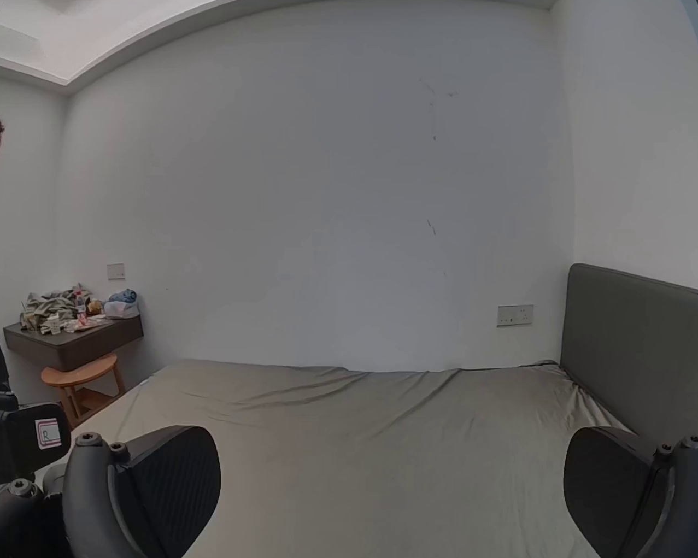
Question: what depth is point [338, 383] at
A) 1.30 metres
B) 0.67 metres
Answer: A

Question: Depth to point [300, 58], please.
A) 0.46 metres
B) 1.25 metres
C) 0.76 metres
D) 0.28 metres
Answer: B

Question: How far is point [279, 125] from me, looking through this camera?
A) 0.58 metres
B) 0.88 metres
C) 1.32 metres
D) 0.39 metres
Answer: C

